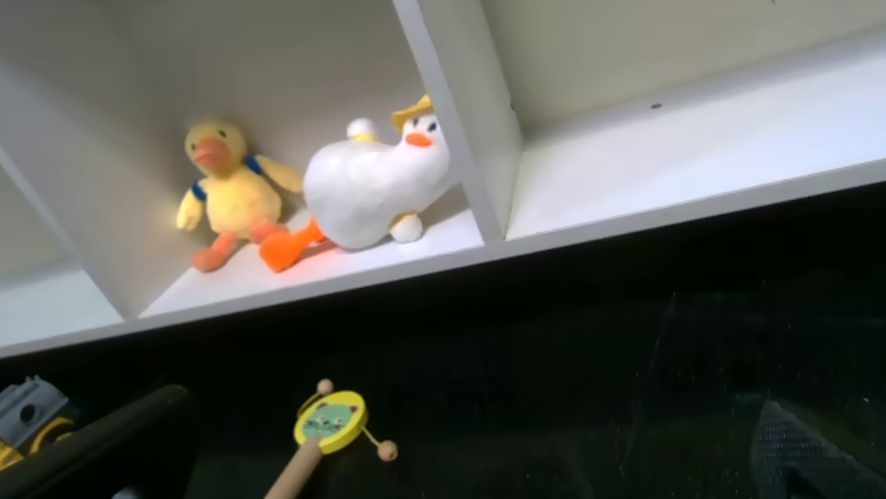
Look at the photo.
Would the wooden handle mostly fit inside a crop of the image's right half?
no

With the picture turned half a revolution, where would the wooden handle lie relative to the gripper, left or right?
right

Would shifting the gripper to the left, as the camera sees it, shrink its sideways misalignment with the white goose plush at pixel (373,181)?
yes

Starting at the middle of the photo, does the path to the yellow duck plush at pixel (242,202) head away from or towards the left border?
towards

